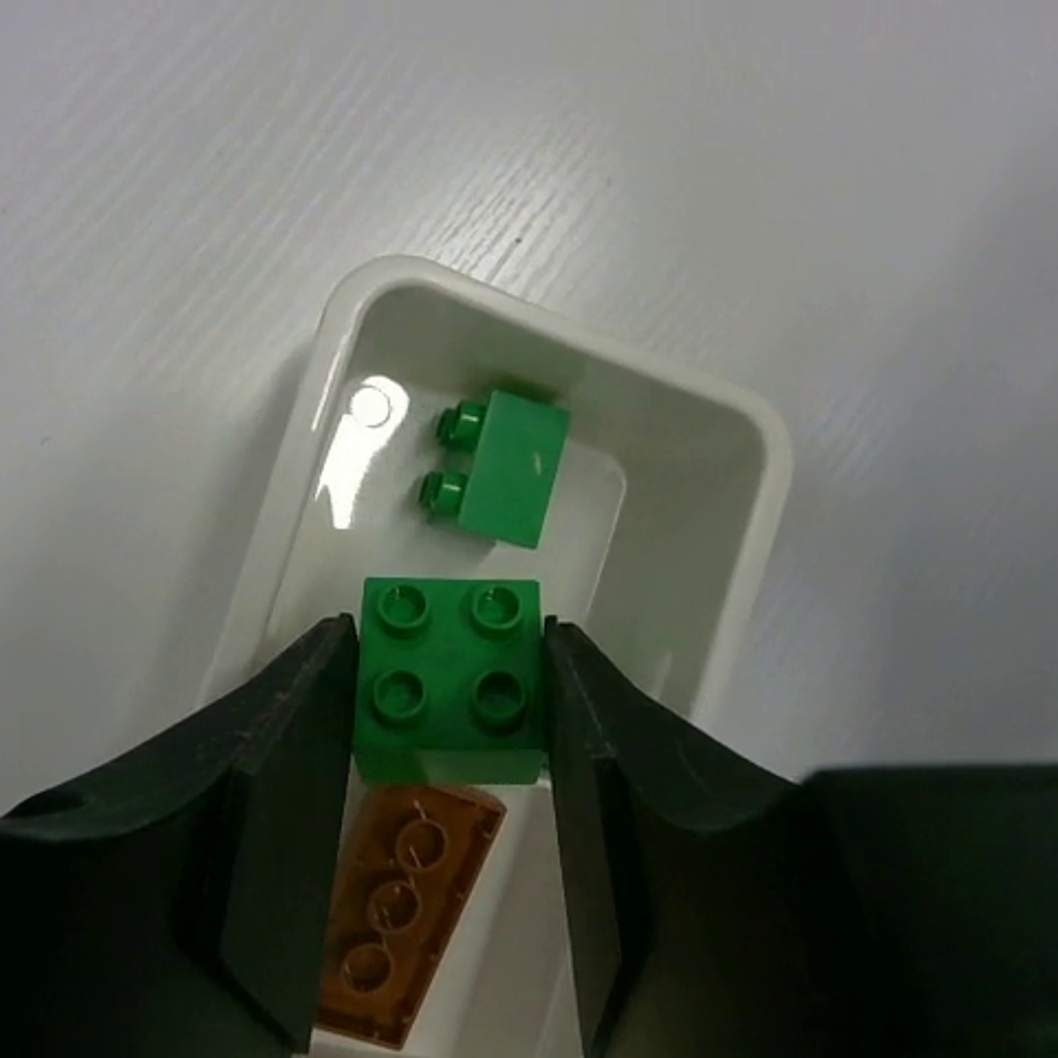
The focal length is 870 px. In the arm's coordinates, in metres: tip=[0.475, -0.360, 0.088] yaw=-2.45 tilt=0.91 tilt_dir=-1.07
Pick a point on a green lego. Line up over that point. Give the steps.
Green lego: at (452, 704)
Spot straight below the gripper: (447, 637)
Error right in the image ~ -0.003 m
Error up in the image ~ -0.009 m
Image right, in the arm's axes = (cos(yaw), sin(yaw)) = (cos(-2.45), sin(-2.45)) = (-0.770, -0.638)
Image up, in the arm's axes = (-sin(yaw), cos(yaw)) = (0.638, -0.770)
Move = error right * image right + error up * image up = -0.003 * (-0.770, -0.638) + (-0.009) * (0.638, -0.770) = (-0.003, 0.009) m
Target = tip + move = (0.475, -0.360) + (-0.003, 0.009) = (0.472, -0.351) m
Distance to move = sqrt((-0.003)**2 + 0.009**2) = 0.009 m
Lined up to begin with (within 0.02 m)? 0.009 < 0.02, so yes
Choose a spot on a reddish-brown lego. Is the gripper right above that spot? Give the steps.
Reddish-brown lego: at (413, 904)
Spot straight below the gripper: (447, 637)
Error right in the image ~ 0.002 m
Error up in the image ~ -0.072 m
Image right, in the arm's axes = (cos(yaw), sin(yaw)) = (cos(-2.45), sin(-2.45)) = (-0.770, -0.638)
Image up, in the arm's axes = (-sin(yaw), cos(yaw)) = (0.638, -0.770)
Move = error right * image right + error up * image up = 0.002 * (-0.770, -0.638) + (-0.072) * (0.638, -0.770) = (-0.047, 0.054) m
Target = tip + move = (0.475, -0.360) + (-0.047, 0.054) = (0.428, -0.306) m
Distance to move = sqrt((-0.047)**2 + 0.054**2) = 0.072 m
Lined up (within 0.02 m)? 0.072 >= 0.02, so no
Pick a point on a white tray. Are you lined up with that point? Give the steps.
White tray: at (743, 441)
Spot straight below the gripper: (447, 637)
Error right in the image ~ 0.063 m
Error up in the image ~ 0.036 m
Image right, in the arm's axes = (cos(yaw), sin(yaw)) = (cos(-2.45), sin(-2.45)) = (-0.770, -0.638)
Image up, in the arm's axes = (-sin(yaw), cos(yaw)) = (0.638, -0.770)
Move = error right * image right + error up * image up = 0.063 * (-0.770, -0.638) + 0.036 * (0.638, -0.770) = (-0.026, -0.068) m
Target = tip + move = (0.475, -0.360) + (-0.026, -0.068) = (0.449, -0.428) m
Distance to move = sqrt((-0.026)**2 + (-0.068)**2) = 0.073 m
Lined up (within 0.02 m)? 0.073 >= 0.02, so no
